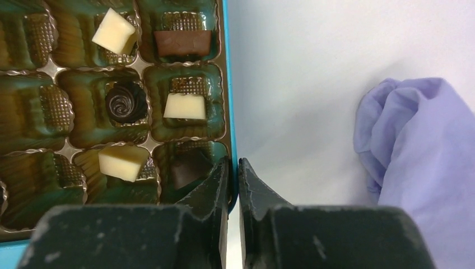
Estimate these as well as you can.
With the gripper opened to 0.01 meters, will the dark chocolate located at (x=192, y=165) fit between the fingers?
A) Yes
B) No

B)

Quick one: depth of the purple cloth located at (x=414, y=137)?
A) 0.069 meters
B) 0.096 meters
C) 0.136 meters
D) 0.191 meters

C)

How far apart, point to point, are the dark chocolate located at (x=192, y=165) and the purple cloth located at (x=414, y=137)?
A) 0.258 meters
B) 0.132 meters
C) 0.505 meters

B)

